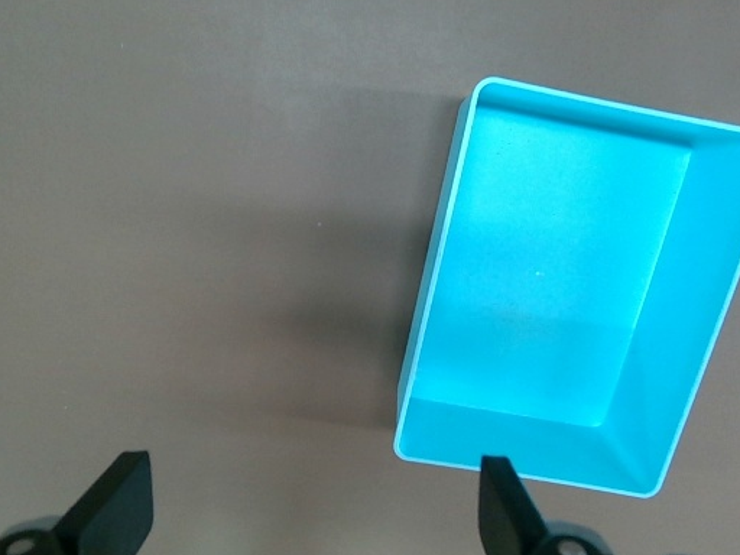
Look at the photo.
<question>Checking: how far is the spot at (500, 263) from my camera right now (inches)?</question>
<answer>21.3 inches.</answer>
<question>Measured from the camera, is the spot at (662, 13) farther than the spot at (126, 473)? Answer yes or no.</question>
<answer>Yes.</answer>
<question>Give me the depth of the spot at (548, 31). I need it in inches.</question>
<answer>19.1 inches.</answer>
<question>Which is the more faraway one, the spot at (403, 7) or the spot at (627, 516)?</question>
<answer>The spot at (627, 516).</answer>
